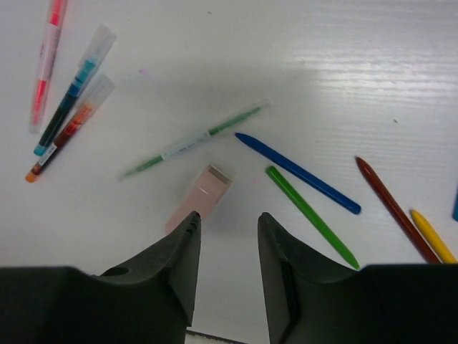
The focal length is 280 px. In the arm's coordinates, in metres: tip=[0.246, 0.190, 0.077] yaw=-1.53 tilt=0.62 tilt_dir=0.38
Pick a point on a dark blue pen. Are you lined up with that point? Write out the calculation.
Dark blue pen: at (248, 140)
Where the gripper would land, going straight down: (255, 173)
Error right in the picture: about -0.005 m
Error up in the picture: about 0.028 m
Picture right, in the arm's axes = (cos(yaw), sin(yaw)) = (cos(-1.53), sin(-1.53)) = (0.041, -0.999)
Picture up, in the arm's axes = (-sin(yaw), cos(yaw)) = (0.999, 0.041)
Move = error right * picture right + error up * picture up = -0.005 * (0.041, -0.999) + 0.028 * (0.999, 0.041) = (0.028, 0.006) m
Target = tip + move = (0.246, 0.190) + (0.028, 0.006) = (0.274, 0.196) m
Distance to move = sqrt(0.028^2 + 0.006^2) = 0.029 m
Lined up (within 0.02 m)? 0.029 >= 0.02, so no
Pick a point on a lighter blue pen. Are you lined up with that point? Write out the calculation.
Lighter blue pen: at (104, 39)
Where the gripper would land, going straight down: (255, 173)
Error right in the picture: about -0.126 m
Error up in the picture: about 0.109 m
Picture right, in the arm's axes = (cos(yaw), sin(yaw)) = (cos(-1.53), sin(-1.53)) = (0.041, -0.999)
Picture up, in the arm's axes = (-sin(yaw), cos(yaw)) = (0.999, 0.041)
Move = error right * picture right + error up * picture up = -0.126 * (0.041, -0.999) + 0.109 * (0.999, 0.041) = (0.104, 0.130) m
Target = tip + move = (0.246, 0.190) + (0.104, 0.130) = (0.350, 0.320) m
Distance to move = sqrt(0.104^2 + 0.130^2) = 0.166 m
Lined up (within 0.02 m)? 0.166 >= 0.02, so no
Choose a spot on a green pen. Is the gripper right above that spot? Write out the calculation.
Green pen: at (184, 146)
Where the gripper would land, going straight down: (255, 173)
Error right in the picture: about -0.060 m
Error up in the picture: about 0.020 m
Picture right, in the arm's axes = (cos(yaw), sin(yaw)) = (cos(-1.53), sin(-1.53)) = (0.041, -0.999)
Picture up, in the arm's axes = (-sin(yaw), cos(yaw)) = (0.999, 0.041)
Move = error right * picture right + error up * picture up = -0.060 * (0.041, -0.999) + 0.020 * (0.999, 0.041) = (0.018, 0.061) m
Target = tip + move = (0.246, 0.190) + (0.018, 0.061) = (0.264, 0.251) m
Distance to move = sqrt(0.018^2 + 0.061^2) = 0.064 m
Lined up (within 0.02 m)? 0.064 >= 0.02, so no
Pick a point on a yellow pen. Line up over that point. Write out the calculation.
Yellow pen: at (422, 223)
Where the gripper would land, going straight down: (255, 173)
Error right in the picture: about 0.132 m
Error up in the picture: about -0.034 m
Picture right, in the arm's axes = (cos(yaw), sin(yaw)) = (cos(-1.53), sin(-1.53)) = (0.041, -0.999)
Picture up, in the arm's axes = (-sin(yaw), cos(yaw)) = (0.999, 0.041)
Move = error right * picture right + error up * picture up = 0.132 * (0.041, -0.999) + (-0.034) * (0.999, 0.041) = (-0.029, -0.133) m
Target = tip + move = (0.246, 0.190) + (-0.029, -0.133) = (0.217, 0.057) m
Distance to move = sqrt((-0.029)^2 + (-0.133)^2) = 0.136 m
Lined up before the move (within 0.02 m)? 0.136 >= 0.02, so no
